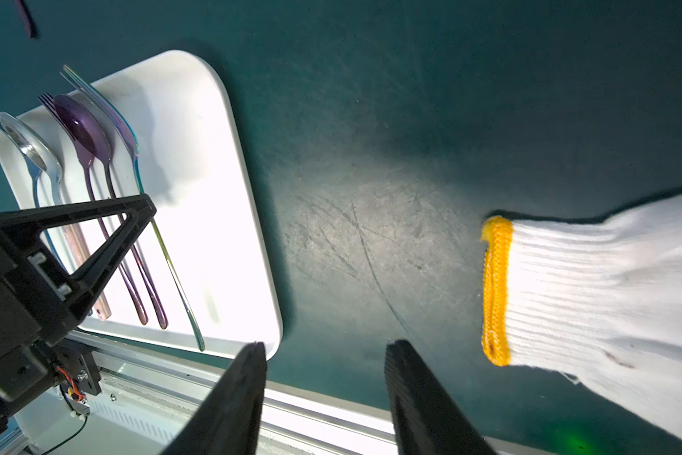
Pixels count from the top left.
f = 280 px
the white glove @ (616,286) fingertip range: 5.4 inches
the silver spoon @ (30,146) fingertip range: 13.5 inches
